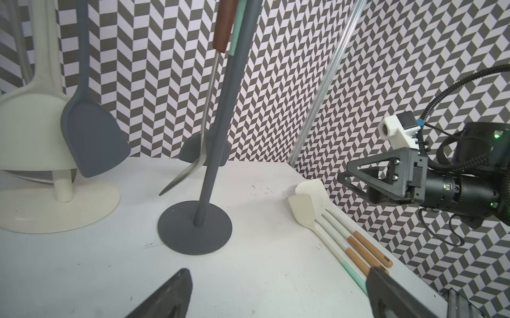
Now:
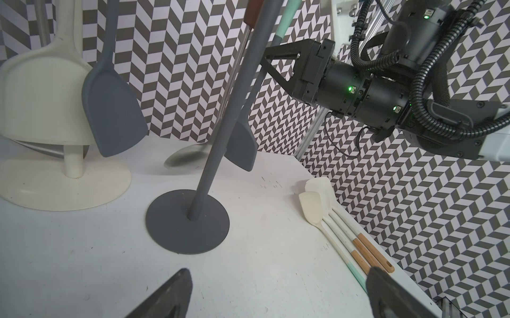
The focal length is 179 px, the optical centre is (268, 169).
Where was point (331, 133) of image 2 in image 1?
[320, 136]
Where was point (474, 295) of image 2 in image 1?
[480, 283]
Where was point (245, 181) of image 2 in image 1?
[235, 190]
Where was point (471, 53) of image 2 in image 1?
[439, 43]
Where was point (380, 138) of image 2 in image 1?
moved
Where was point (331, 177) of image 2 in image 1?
[325, 179]
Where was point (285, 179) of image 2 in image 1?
[277, 185]
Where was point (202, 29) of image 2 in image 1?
[180, 54]
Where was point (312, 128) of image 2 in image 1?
[302, 134]
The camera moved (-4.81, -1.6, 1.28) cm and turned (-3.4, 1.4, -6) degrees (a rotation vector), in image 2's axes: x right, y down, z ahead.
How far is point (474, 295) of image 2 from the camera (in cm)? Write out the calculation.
Same point in image 1: (480, 283)
Lens distortion: small, but non-square pixels can throw off triangulation
Estimated depth ≈ 49.1 cm
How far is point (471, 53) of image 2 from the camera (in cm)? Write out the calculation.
Same point in image 1: (439, 43)
Lens distortion: small, but non-square pixels can throw off triangulation
Estimated depth ≈ 50.3 cm
